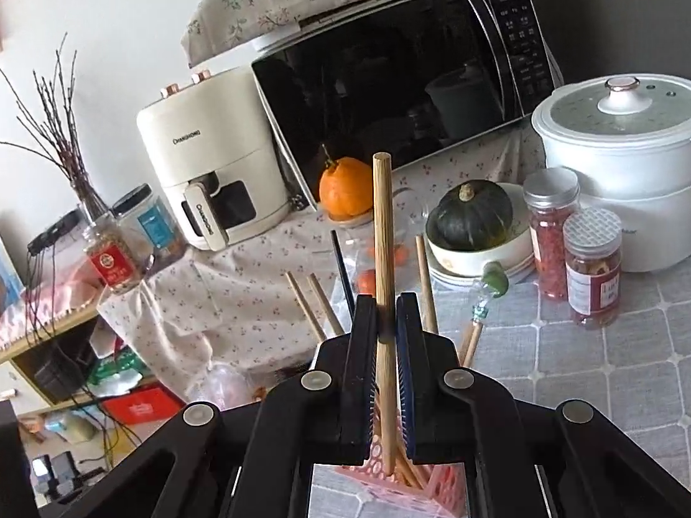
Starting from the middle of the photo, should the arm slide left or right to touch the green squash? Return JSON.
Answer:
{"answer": "right"}
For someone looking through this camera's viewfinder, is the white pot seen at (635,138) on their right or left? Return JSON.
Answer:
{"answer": "right"}
